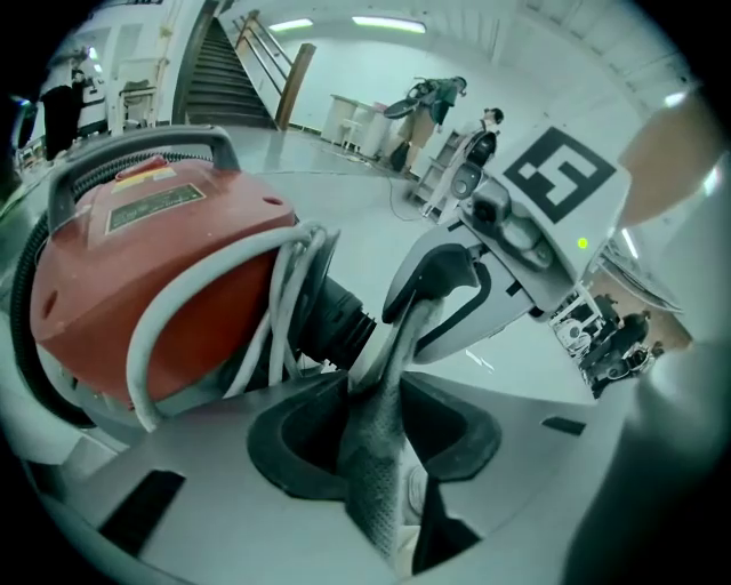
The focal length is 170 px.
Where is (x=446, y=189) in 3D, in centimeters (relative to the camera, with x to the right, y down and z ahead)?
(102.1, -133.1, 196.1)

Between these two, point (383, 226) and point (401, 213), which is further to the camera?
point (401, 213)

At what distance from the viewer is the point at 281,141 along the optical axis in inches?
41.80

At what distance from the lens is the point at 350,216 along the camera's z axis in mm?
1146

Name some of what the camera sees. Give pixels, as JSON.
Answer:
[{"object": "staircase", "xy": [223, 69]}]

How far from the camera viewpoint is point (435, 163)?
210.0 centimetres

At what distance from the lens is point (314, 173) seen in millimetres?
660

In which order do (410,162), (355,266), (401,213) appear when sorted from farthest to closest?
(410,162)
(401,213)
(355,266)

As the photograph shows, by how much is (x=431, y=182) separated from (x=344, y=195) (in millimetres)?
2093

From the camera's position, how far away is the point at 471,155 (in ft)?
4.744

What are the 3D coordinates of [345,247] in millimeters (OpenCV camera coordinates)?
(-124, -234, 917)

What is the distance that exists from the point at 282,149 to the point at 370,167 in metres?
0.852

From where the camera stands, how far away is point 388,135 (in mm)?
2191

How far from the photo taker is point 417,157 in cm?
228.5

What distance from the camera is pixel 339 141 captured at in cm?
222.5

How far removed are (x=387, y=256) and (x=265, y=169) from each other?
0.776 meters

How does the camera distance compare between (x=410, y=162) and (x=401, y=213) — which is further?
(x=410, y=162)

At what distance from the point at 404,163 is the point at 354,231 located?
2.188 meters
